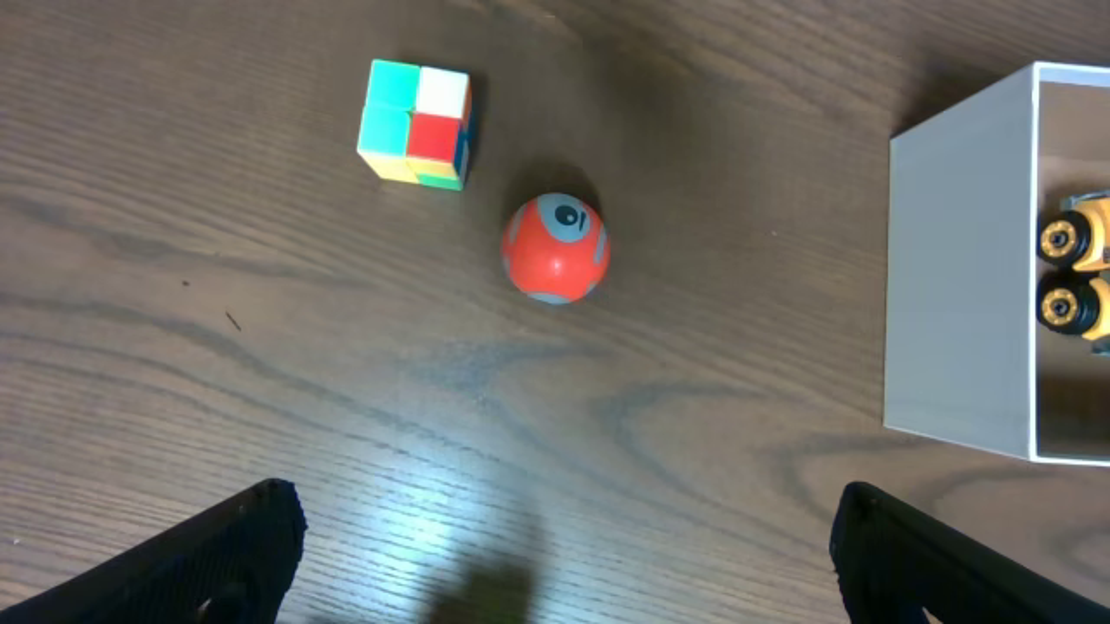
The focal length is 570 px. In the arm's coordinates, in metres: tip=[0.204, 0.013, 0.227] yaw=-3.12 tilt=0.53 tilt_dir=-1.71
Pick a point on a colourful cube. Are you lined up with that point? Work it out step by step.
Colourful cube: pixel (418, 118)
Where the gripper would land: (517, 398)
Gap right in the image ≈ -0.055 m
Gap up in the image ≈ 0.144 m
Image right, in the arm's axes = (cos(yaw), sin(yaw)) = (cos(-3.12), sin(-3.12)) = (-1.000, -0.022)
Image up, in the arm's axes = (-sin(yaw), cos(yaw)) = (0.022, -1.000)
Move = gap right × image right + gap up × image up = -0.055 × (-1.000, -0.022) + 0.144 × (0.022, -1.000) = (0.058, -0.143) m
New position = tip + move = (0.204, 0.013) + (0.058, -0.143) = (0.262, -0.130) m
Distance to move = √(0.058² + (-0.143)²) = 0.154 m
Lined up (within 0.02 m)? 0.154 ≥ 0.02, so no
